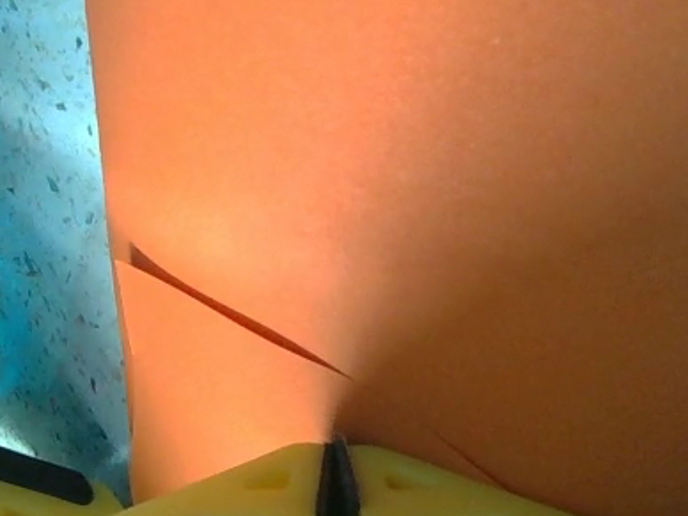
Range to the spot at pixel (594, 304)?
It's roughly 6.4 cm from the lens.
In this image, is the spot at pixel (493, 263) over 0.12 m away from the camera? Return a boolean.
False
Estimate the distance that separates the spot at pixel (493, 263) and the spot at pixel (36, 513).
Close to 10.4 cm.
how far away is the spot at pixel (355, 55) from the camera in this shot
7.2 cm or so.
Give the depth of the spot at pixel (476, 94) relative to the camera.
Approximately 6.5 cm.
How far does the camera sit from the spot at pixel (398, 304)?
Depth: 8.0 cm.
